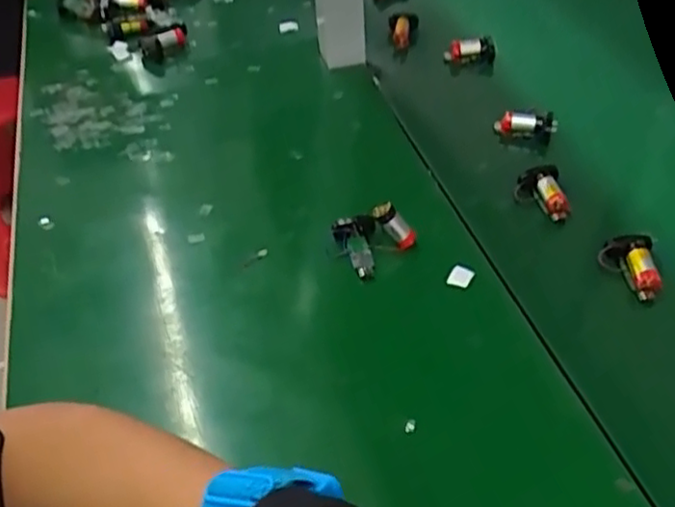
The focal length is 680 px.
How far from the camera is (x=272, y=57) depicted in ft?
2.41

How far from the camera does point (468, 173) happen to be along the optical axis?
605 mm

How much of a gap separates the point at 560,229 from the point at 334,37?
325 millimetres

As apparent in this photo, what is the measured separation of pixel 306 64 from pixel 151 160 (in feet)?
0.65

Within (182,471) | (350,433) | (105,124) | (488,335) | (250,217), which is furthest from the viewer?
(105,124)

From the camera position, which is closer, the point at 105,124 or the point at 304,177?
the point at 304,177

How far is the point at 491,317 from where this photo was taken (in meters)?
0.47

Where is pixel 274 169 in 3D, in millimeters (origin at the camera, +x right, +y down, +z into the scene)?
(-55, -73, 595)

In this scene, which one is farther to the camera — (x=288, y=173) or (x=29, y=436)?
(x=288, y=173)

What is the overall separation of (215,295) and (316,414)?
0.387 ft

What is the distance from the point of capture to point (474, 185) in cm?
59.3

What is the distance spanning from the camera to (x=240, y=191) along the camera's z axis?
58.5cm

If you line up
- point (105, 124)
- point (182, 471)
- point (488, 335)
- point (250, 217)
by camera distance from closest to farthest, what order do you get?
point (182, 471) → point (488, 335) → point (250, 217) → point (105, 124)

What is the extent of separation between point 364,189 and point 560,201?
159mm

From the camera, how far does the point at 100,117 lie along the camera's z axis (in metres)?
0.64

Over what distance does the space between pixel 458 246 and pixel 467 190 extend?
0.09 metres

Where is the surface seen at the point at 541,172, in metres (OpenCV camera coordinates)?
(0.167, -0.067, 0.558)

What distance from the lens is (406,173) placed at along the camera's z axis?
1.967 feet

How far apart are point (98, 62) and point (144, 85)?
7.4 cm

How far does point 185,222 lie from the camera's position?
0.53 metres

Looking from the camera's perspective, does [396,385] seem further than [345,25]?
No

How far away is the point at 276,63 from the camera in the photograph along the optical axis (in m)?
0.71

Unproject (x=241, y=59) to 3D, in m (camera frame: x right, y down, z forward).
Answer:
(-0.105, -0.211, 0.744)
